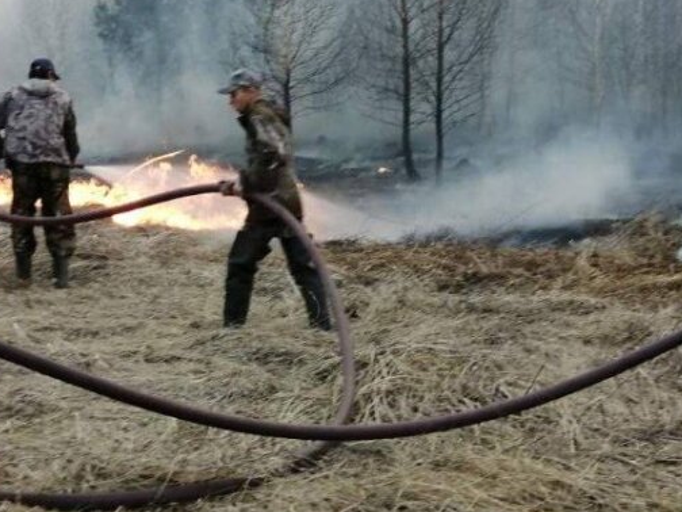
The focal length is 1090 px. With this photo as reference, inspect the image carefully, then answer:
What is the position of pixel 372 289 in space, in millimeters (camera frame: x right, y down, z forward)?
(241, 259, 8563)

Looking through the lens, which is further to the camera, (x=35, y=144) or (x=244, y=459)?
(x=35, y=144)

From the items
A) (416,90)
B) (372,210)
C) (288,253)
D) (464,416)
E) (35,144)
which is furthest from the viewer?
(416,90)

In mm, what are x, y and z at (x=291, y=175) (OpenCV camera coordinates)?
(-335, -538, 7260)

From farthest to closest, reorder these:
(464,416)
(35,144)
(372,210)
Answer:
(372,210) → (35,144) → (464,416)

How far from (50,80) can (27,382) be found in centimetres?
389

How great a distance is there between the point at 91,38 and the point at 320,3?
14963mm

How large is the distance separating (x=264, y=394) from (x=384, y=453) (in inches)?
51.3

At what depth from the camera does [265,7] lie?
2796 centimetres

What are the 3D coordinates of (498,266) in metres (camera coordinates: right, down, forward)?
(1.40, 0.09, 9.89)

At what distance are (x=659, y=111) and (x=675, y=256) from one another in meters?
25.0

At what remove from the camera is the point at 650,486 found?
12.7 ft

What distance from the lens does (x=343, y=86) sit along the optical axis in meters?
34.6

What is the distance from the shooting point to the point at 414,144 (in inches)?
1426

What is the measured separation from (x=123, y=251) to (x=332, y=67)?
2156 centimetres

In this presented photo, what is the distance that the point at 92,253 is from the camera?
10.8 metres

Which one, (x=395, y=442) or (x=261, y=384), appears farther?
(x=261, y=384)

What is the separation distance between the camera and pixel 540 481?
3775mm

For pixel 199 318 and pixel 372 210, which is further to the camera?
pixel 372 210

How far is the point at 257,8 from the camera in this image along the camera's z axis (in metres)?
28.5

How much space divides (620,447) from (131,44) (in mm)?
35722

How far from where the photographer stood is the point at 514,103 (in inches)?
1499

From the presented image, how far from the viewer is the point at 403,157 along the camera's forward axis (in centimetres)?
3096
